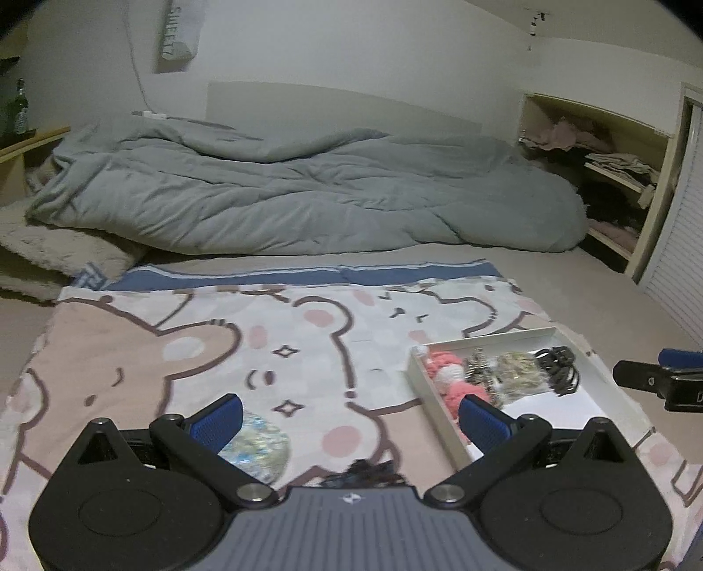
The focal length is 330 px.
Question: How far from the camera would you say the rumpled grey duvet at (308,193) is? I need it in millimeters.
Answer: The estimated depth of the rumpled grey duvet at (308,193) from the camera is 794 mm.

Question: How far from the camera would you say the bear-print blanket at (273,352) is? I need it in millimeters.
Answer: The estimated depth of the bear-print blanket at (273,352) from the camera is 458 mm.

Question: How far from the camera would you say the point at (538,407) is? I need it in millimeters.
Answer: The estimated depth of the point at (538,407) from the camera is 423 mm.

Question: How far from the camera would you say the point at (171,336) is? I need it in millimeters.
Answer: The estimated depth of the point at (171,336) from the camera is 452 mm.

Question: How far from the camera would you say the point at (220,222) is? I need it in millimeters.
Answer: The estimated depth of the point at (220,222) from the camera is 658 mm.

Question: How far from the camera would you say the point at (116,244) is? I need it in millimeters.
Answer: The estimated depth of the point at (116,244) from the camera is 569 mm.

